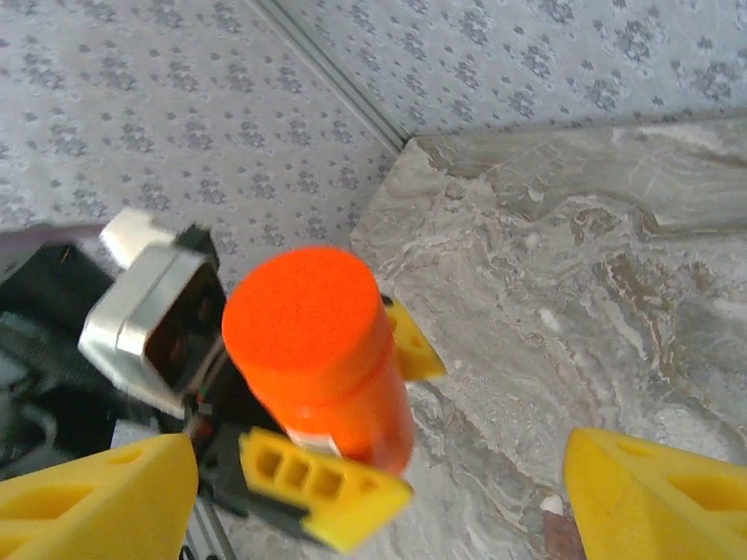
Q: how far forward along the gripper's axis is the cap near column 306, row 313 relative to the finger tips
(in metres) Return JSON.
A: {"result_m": 0.050}
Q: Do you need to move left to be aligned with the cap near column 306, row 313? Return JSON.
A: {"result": true}
